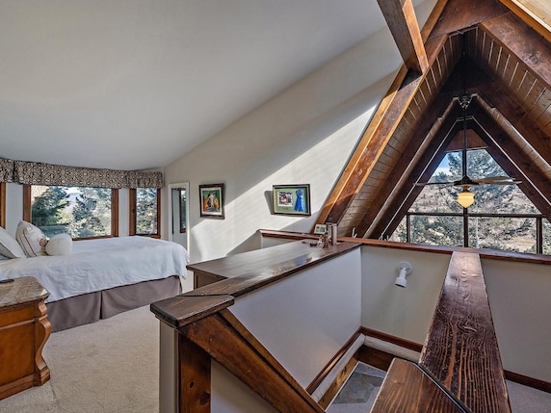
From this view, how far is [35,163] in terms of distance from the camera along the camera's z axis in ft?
14.1

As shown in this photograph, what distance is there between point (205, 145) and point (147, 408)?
3.75m

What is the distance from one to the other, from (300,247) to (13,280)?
2.41 metres

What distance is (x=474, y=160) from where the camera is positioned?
19.4 feet

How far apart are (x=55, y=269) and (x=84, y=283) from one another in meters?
0.30

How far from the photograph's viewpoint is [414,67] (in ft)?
7.66

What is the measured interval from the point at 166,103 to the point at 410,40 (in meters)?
2.70

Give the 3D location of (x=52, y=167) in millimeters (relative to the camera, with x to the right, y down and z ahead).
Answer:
(-3669, -645, 4462)

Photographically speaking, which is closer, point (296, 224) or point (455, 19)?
point (455, 19)

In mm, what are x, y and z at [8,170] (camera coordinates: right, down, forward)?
(-3945, -521, 4023)

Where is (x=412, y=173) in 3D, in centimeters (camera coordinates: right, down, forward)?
(247, -58, 459)

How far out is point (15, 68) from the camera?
7.81ft

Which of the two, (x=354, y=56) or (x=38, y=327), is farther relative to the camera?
(x=354, y=56)

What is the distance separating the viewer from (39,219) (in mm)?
4472

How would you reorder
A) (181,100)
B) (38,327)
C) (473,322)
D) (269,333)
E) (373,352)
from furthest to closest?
(181,100) > (373,352) > (38,327) > (269,333) > (473,322)

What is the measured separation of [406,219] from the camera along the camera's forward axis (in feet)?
19.1

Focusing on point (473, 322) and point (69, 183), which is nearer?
point (473, 322)

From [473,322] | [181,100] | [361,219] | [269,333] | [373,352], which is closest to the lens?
[473,322]

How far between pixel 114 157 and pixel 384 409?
536cm

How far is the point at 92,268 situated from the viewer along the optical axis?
288cm

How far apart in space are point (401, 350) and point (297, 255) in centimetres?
142

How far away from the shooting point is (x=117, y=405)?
1.76m

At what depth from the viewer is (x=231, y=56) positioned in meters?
2.69
